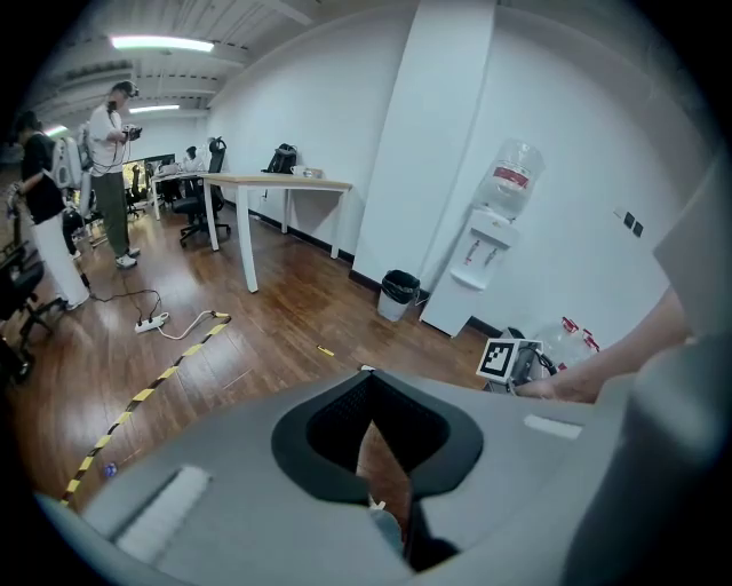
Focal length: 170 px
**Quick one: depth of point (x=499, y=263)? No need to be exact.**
3 ft

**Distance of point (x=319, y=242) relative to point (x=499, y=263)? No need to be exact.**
6 ft

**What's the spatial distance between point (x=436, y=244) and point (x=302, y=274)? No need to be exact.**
4 ft

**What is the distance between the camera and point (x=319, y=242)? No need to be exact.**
6 ft

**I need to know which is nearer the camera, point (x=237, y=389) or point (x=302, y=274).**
Point (x=237, y=389)

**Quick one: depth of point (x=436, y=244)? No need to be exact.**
4 ft

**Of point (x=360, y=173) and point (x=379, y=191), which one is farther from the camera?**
Point (x=360, y=173)

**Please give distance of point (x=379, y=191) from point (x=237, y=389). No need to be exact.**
5 ft

